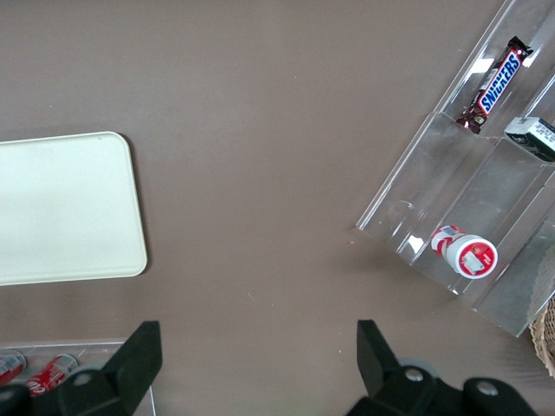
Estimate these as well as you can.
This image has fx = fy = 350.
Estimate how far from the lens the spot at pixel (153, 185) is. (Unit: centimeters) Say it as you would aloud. Sixty centimetres.
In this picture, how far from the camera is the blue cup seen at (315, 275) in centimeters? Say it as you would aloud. Can't see any blue cup.
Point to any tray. (69, 208)
